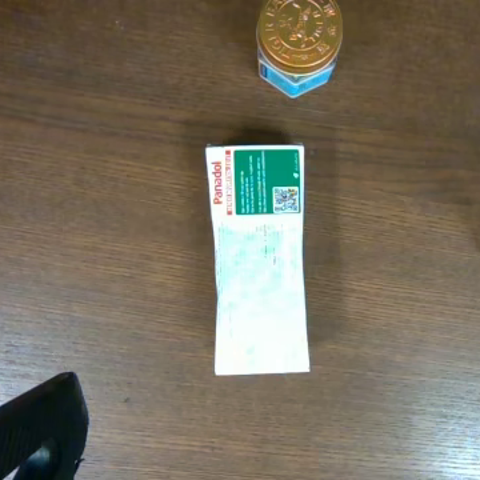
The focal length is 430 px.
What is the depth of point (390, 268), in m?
0.260
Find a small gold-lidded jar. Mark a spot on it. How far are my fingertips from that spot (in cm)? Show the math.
Where the fingertips would meet: pixel (294, 394), depth ≈ 9.5 cm
Small gold-lidded jar: pixel (299, 28), depth ≈ 19.8 cm
Forward = object depth - fingertip depth = 19.8 - 9.5 = 10.3 cm
Right of the fingertips ≈ 0.1 cm
Down from the fingertips ≈ -13.1 cm
Total distance = √(forward² + right² + down²) = √(10.3² + 0.1² + (-13.1)²) = 16.7 cm
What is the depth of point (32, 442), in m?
0.076
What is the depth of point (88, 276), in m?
0.250
